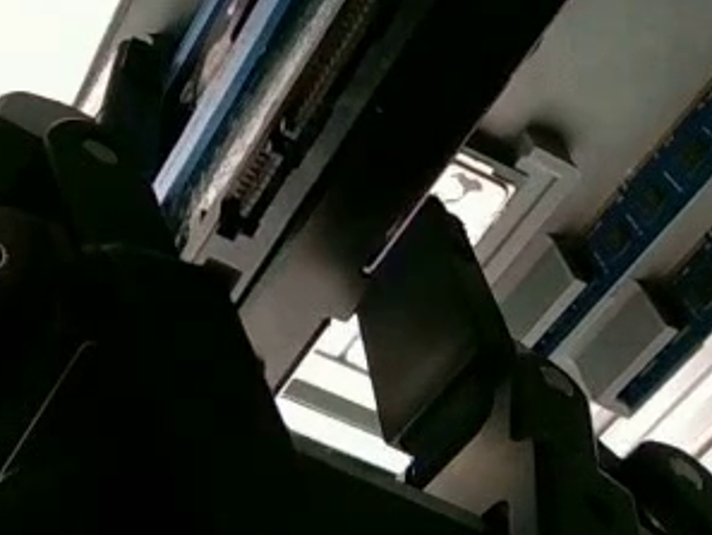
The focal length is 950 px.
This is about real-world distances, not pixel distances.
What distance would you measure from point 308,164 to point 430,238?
0.029m

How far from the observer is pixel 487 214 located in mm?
290

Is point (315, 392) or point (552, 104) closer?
point (552, 104)

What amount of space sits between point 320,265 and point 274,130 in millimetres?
20

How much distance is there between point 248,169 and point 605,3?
17.9 cm

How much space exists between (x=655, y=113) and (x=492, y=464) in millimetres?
205

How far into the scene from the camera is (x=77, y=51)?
26.8 centimetres

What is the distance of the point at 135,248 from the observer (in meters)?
0.098

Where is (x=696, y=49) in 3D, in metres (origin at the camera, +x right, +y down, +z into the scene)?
(0.095, -0.062, 0.283)

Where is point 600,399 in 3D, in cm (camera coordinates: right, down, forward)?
(7.7, 4.2, 31.9)

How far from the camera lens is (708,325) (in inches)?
11.93

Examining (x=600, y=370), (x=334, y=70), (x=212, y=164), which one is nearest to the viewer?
(x=334, y=70)

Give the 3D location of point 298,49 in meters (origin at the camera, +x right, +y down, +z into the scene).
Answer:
(-0.008, -0.030, 0.129)

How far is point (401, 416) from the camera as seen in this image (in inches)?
5.36

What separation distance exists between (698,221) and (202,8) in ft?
0.560

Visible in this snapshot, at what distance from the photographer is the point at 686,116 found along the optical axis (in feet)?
0.957

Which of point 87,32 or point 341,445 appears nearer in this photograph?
point 87,32

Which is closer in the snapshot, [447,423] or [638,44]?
[447,423]

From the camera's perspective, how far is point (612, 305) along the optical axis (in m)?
0.326

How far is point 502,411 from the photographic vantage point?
0.386 ft

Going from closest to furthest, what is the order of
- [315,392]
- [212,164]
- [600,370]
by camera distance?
[212,164]
[600,370]
[315,392]

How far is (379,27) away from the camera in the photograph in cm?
11.5
